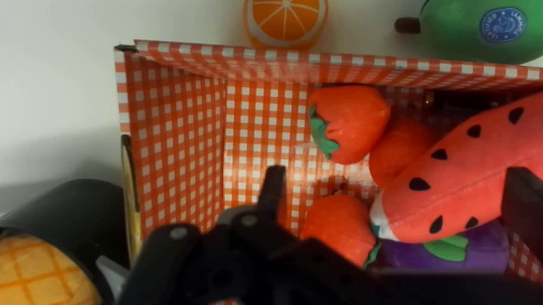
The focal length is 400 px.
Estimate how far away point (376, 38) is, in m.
0.289
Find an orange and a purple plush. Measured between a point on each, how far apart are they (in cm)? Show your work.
Orange: pixel (285, 11), depth ≈ 24.6 cm
Purple plush: pixel (487, 241), depth ≈ 25.3 cm
Difference across the image ≈ 19.1 cm
Depth difference = 25.3 - 24.6 = 0.7 cm
Total distance = sqrt(difference across the image^2 + depth difference^2) = sqrt(19.1^2 + 0.7^2) = 19.1 cm
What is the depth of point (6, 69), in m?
0.307
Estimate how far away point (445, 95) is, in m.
0.280
